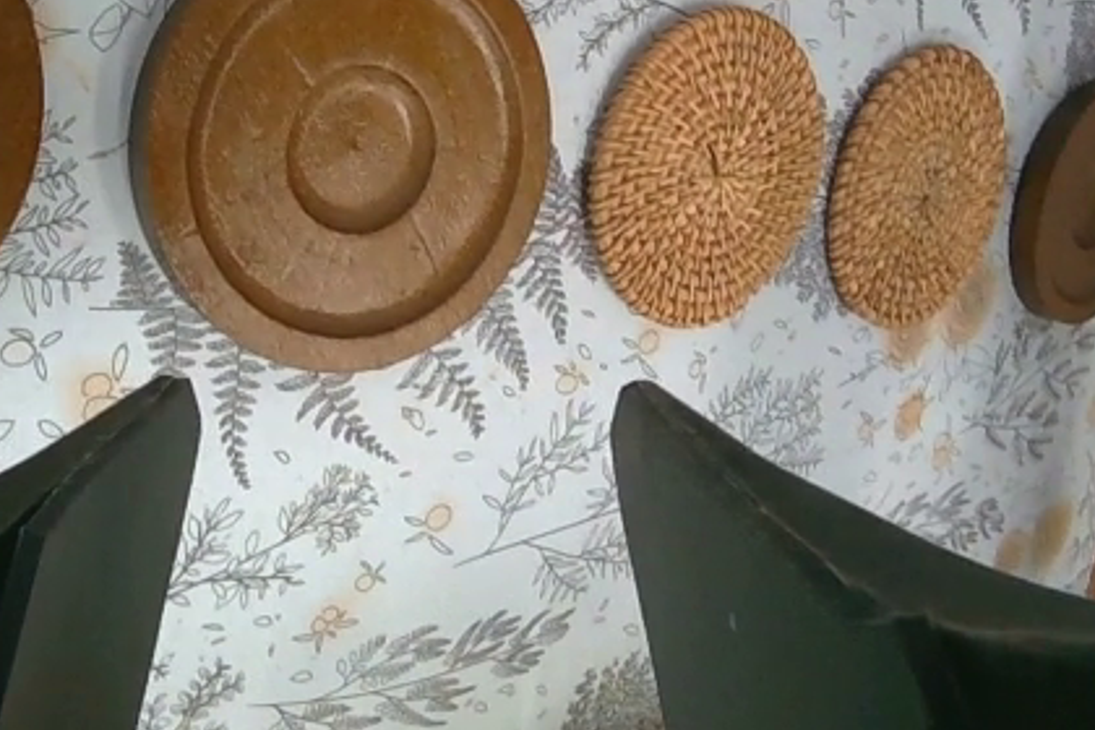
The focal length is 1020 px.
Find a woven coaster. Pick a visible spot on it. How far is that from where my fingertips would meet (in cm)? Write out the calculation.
Where the fingertips would meet: pixel (400, 397), depth ≈ 14.9 cm
Woven coaster: pixel (713, 139), depth ≈ 30.9 cm
Forward = object depth - fingertip depth = 30.9 - 14.9 = 16.0 cm
Right of the fingertips ≈ 9.1 cm
Down from the fingertips ≈ -5.8 cm
Distance = sqrt(forward^2 + right^2 + down^2) = sqrt(16.0^2 + 9.1^2 + (-5.8)^2) = 19.3 cm
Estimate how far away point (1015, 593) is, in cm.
7.3
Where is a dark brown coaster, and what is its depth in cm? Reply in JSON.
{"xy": [1088, 196], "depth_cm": 44.0}
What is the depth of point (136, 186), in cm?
21.7
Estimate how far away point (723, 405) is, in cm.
35.0
